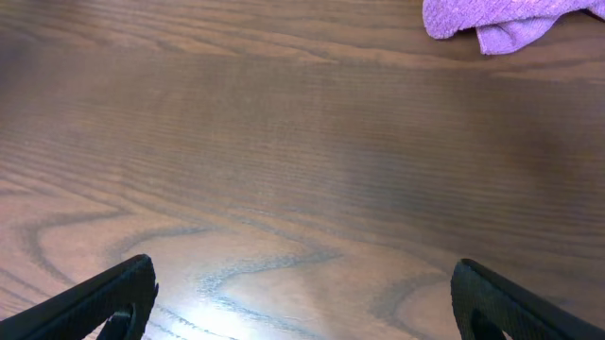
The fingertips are 6.1in off the tabletop.
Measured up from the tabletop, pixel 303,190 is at 0.0in.
